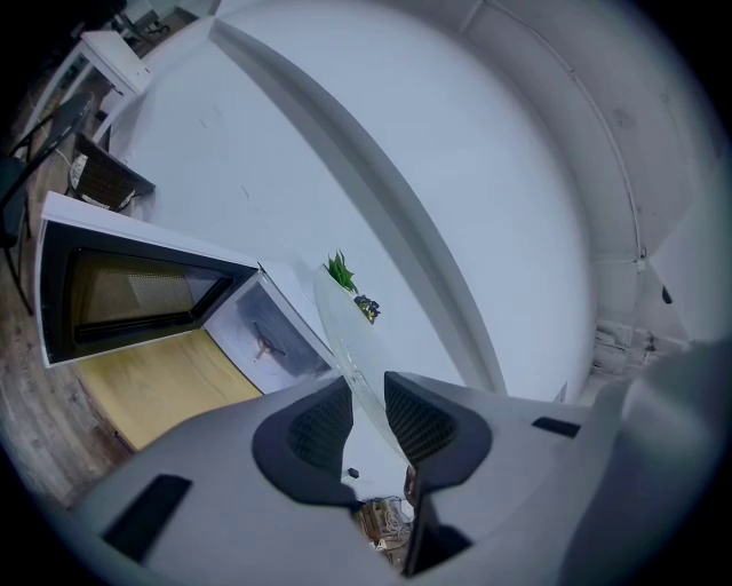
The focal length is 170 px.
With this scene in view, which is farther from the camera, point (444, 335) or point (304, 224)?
point (444, 335)

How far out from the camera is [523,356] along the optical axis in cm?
73.9

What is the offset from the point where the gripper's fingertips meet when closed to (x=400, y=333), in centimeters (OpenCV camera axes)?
(15.1, 13.7, 66.8)

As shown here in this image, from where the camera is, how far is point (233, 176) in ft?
1.861

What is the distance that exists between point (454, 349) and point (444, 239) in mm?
595

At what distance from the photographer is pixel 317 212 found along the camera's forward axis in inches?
25.69

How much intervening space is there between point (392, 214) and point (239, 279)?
0.622 metres

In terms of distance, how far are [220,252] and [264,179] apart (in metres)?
0.581

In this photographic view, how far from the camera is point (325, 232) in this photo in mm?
668

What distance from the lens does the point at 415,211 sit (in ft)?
2.003

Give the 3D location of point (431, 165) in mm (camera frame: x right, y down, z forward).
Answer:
(244, -476, 538)

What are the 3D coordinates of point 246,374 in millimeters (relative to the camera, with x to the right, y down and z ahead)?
(-330, 227, 394)

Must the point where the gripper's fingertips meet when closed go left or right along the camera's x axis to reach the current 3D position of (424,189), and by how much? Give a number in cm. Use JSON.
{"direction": "right", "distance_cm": 20.0}

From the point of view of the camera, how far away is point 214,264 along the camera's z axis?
22.5 centimetres

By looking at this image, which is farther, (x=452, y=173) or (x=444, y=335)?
(x=444, y=335)

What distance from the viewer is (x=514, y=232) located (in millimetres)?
629

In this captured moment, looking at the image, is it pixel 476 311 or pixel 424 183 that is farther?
pixel 476 311

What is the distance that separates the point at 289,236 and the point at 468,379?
1.222 m

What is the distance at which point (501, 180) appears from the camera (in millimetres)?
591

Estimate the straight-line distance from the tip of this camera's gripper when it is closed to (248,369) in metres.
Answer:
0.459

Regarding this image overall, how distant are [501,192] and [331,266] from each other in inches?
31.89

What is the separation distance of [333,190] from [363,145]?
0.711 ft

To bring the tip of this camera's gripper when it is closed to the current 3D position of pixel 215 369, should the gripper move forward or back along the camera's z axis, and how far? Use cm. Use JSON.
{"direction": "forward", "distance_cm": 21.9}

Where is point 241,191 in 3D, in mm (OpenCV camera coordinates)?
(-535, -434, 585)

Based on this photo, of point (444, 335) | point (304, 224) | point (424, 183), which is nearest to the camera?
point (424, 183)

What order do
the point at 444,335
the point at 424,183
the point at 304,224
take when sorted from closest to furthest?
the point at 424,183 < the point at 304,224 < the point at 444,335

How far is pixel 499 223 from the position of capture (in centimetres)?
61.0
